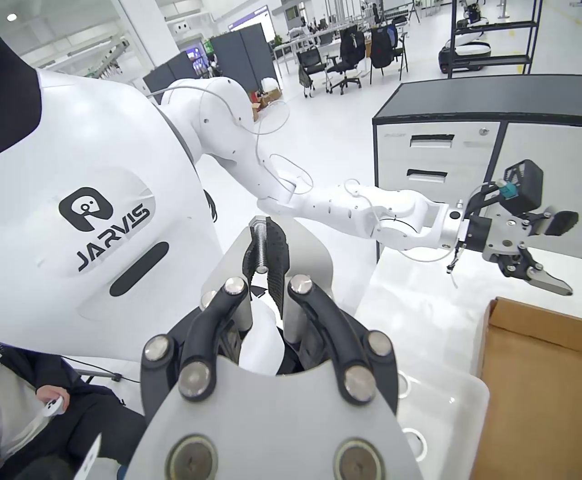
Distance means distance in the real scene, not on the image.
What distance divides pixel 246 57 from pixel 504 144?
3.868m

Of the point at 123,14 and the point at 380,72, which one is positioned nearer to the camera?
the point at 380,72

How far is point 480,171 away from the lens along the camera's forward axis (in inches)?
24.39

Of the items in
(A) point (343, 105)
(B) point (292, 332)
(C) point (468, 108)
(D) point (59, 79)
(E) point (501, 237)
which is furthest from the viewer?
(A) point (343, 105)

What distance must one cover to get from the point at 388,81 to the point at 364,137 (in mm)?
1452

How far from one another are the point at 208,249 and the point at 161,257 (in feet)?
0.230

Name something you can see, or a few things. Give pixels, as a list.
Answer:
- silver threaded metal bolt [258, 245]

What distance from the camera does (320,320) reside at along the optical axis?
75 mm

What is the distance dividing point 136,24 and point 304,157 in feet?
13.339

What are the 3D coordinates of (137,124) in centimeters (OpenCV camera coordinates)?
(-14.3, -10.9, 21.8)

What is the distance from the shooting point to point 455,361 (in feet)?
1.281

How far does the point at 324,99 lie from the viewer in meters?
3.224

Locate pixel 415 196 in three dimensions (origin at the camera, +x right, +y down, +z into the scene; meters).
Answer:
(0.235, -0.062, 0.368)

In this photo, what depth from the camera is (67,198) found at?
0.168 meters

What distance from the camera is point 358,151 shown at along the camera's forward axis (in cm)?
208.6

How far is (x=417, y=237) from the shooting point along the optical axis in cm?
35.3

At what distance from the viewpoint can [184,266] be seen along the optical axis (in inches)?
10.58

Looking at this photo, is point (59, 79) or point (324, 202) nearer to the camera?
point (59, 79)
